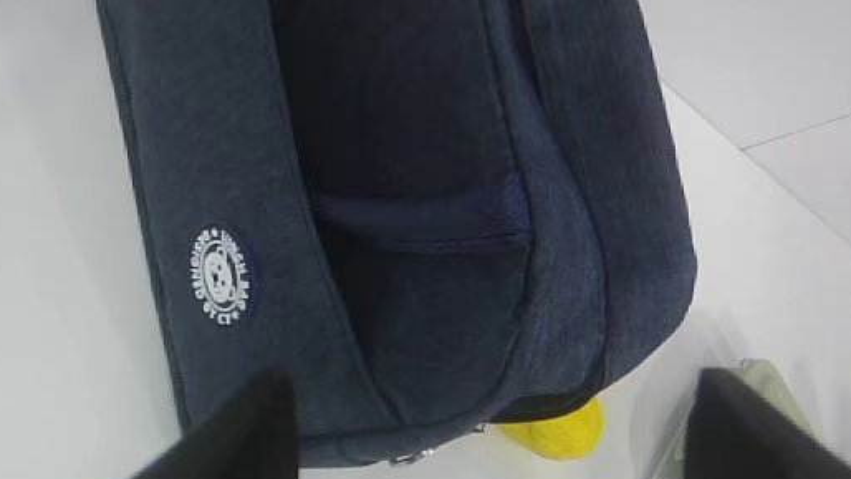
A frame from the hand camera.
Relative to the gripper, the bag at 414,123 is on the left.
The bag at 414,123 is at a depth of 233 mm.
